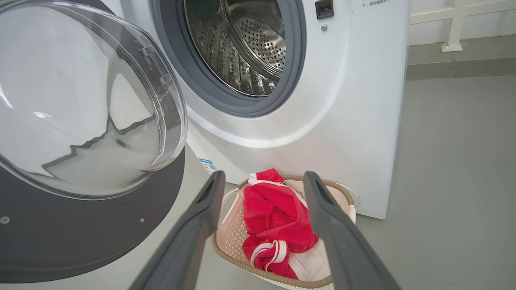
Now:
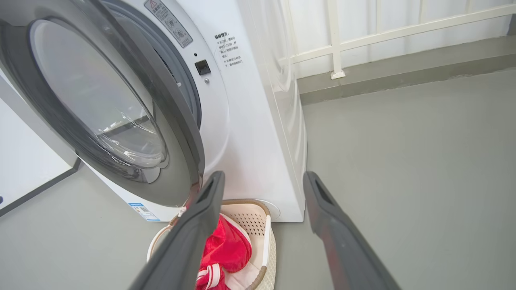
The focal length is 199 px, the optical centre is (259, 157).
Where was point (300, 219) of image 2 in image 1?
[383, 215]
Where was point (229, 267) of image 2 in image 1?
[294, 247]
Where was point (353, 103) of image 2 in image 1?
[467, 86]
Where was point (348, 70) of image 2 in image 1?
[466, 43]
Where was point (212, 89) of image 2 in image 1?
[328, 39]
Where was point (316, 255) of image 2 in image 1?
[395, 261]
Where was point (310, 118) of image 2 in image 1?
[403, 97]
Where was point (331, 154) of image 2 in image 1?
[429, 146]
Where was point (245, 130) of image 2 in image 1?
[357, 98]
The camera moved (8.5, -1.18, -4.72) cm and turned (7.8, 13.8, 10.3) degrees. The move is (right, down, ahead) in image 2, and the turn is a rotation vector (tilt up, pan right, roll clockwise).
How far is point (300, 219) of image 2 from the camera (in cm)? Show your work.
Match in image 1: (383, 215)
Lens distortion: small
Corrected for the turn = (383, 215) rotated by (-7.8, -13.8, -10.3) degrees = (337, 219)
Disparity in x = 337 − 300 = 37 px
Pixels from centre = 337 − 259 = 78 px
Depth = (focal length × move right − pixels from centre × move ahead) ÷ disparity = (199 × 8.5 − 78 × (-4.72)) ÷ 37 = (1691.5 − (-368.16)) ÷ 37 = 2059.66 ÷ 37 = 55.7 cm
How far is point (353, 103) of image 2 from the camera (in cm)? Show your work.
Match in image 1: (467, 86)
Lens distortion: too large to triangulate
Estimated depth ≈ 99.3 cm
